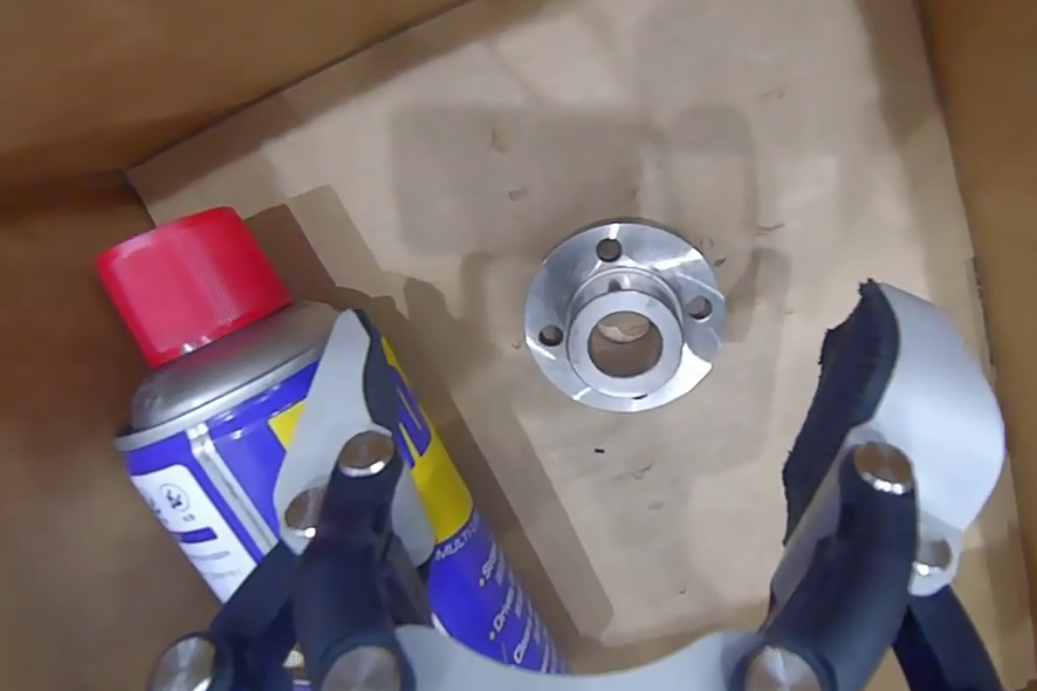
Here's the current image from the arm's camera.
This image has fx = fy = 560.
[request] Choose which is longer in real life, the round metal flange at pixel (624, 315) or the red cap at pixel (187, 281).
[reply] the round metal flange
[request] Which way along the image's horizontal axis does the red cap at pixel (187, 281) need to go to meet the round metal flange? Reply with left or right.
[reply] right
